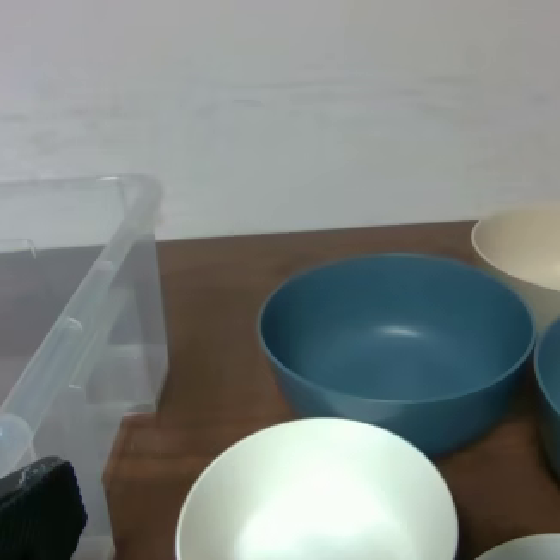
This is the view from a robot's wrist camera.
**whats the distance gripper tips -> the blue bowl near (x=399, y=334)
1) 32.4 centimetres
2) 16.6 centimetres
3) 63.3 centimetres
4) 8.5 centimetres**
1

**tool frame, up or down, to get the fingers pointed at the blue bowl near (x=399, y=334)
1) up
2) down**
2

